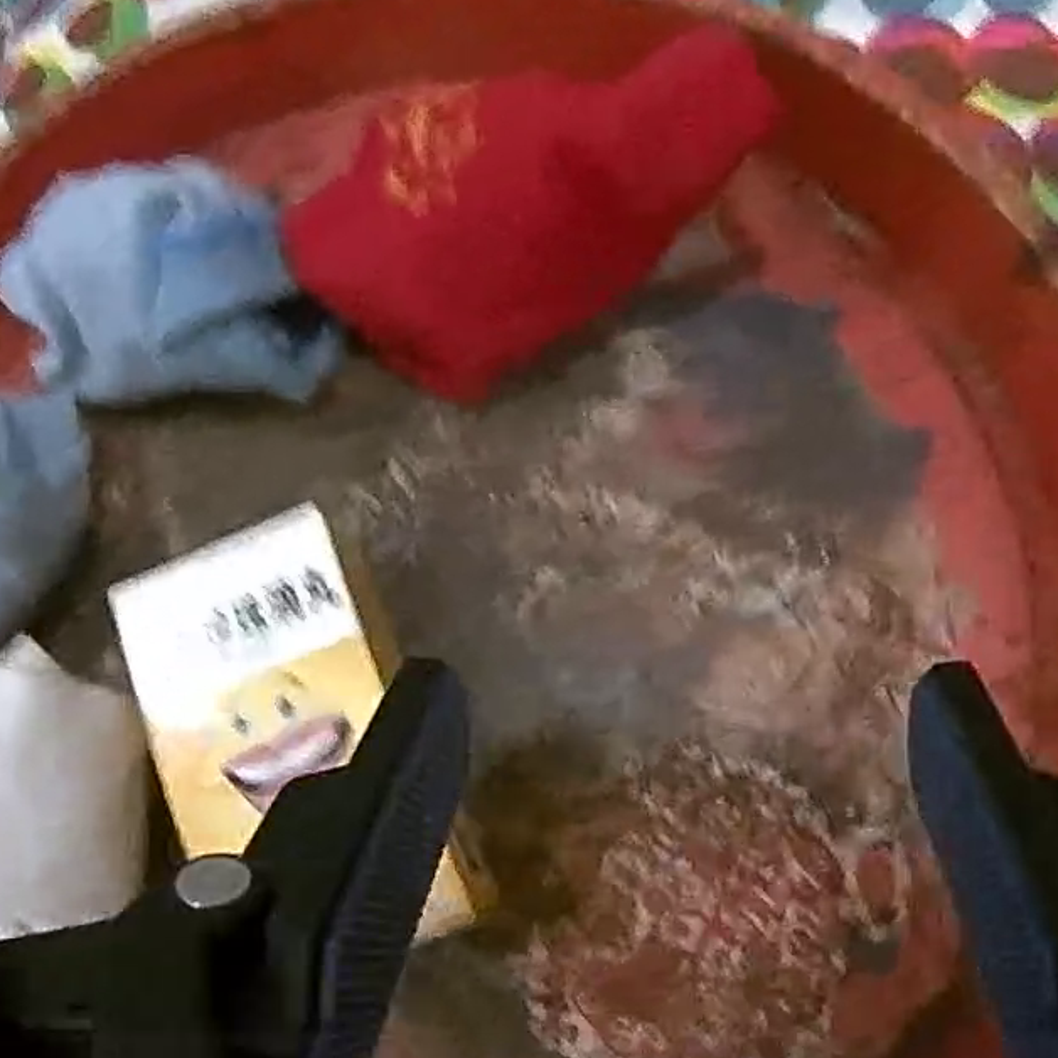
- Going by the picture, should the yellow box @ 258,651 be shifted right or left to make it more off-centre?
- left
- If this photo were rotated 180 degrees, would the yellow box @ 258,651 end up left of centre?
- no
